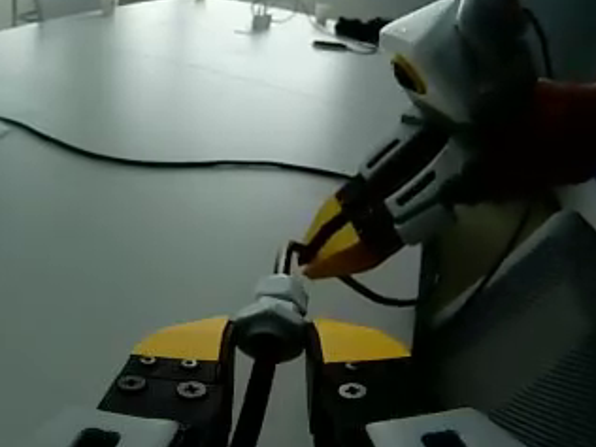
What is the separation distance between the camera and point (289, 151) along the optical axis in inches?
22.73

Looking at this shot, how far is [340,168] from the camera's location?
56.5 centimetres

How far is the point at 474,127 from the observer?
18.9cm

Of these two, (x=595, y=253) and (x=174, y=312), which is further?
(x=174, y=312)

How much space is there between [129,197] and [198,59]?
1.913ft

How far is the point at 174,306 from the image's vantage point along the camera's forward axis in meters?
0.321

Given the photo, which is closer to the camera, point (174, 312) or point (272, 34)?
point (174, 312)

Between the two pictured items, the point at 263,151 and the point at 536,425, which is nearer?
the point at 536,425

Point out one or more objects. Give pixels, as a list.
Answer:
- white cable gland (272, 317)

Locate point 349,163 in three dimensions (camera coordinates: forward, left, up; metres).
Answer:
(0.583, -0.077, 0.088)

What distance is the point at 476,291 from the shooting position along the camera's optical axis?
31.5cm

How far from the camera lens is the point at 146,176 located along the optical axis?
0.458 metres

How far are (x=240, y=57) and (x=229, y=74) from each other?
0.166 m

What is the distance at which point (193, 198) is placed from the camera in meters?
0.444

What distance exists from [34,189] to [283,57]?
79.1cm

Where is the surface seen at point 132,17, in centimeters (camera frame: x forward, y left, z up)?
(117.2, 57.8, 70.0)

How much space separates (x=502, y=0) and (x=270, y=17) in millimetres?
1418

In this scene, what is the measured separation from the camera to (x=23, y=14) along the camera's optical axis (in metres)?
2.535
